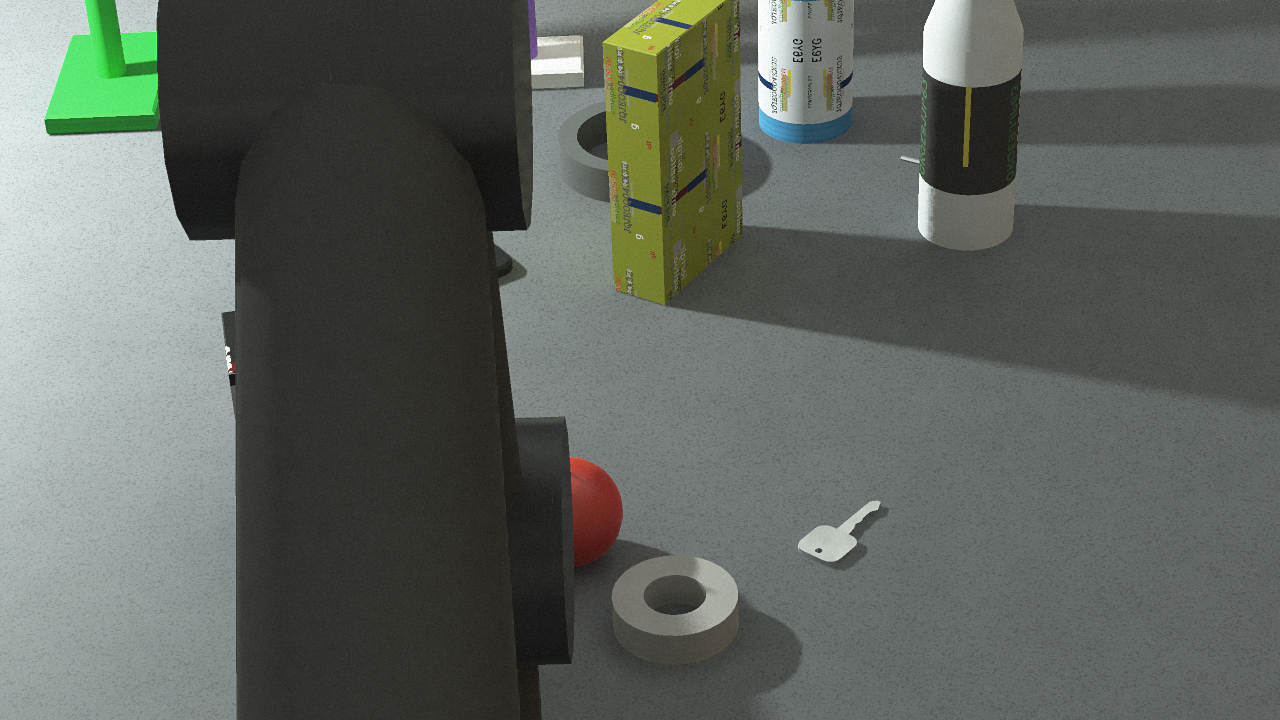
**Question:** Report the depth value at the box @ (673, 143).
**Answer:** 5.0 ft

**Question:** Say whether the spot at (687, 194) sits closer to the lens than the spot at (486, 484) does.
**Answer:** no

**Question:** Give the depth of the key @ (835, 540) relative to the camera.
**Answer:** 4.5 ft

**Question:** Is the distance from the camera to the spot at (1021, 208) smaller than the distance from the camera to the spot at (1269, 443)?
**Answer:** no

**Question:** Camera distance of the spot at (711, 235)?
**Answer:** 5.3 ft

